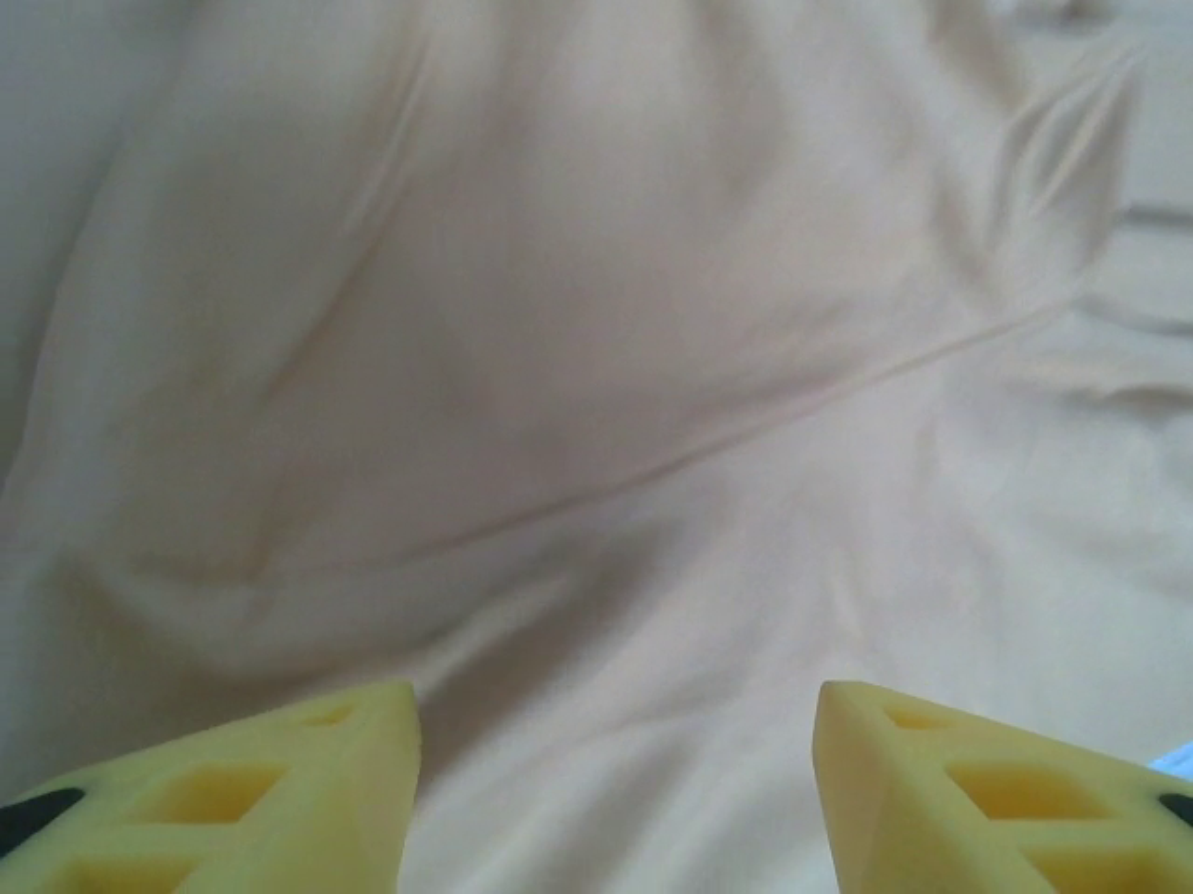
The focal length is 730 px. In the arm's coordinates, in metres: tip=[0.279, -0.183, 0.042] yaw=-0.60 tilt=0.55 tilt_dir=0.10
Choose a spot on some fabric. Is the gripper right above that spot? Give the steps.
Fabric: pixel (610, 371)
Going straight down, the gripper lands at: (540, 646)
Offset right in the image ≈ 0.012 m
Offset up in the image ≈ 0.045 m
Image right, in the arm's axes = (cos(yaw), sin(yaw)) = (cos(-0.60), sin(-0.60)) = (0.825, -0.565)
Image up, in the arm's axes = (-sin(yaw), cos(yaw)) = (0.565, 0.825)
Move = offset right · image right + offset up · image up = 0.012 · (0.825, -0.565) + 0.045 · (0.565, 0.825) = (0.035, 0.030) m
Target = tip + move = (0.279, -0.183) + (0.035, 0.030) = (0.314, -0.153) m
Distance to move = √(0.035² + 0.030²) = 0.046 m
Lined up (within 0.02 m)? 0.046 ≥ 0.02, so no
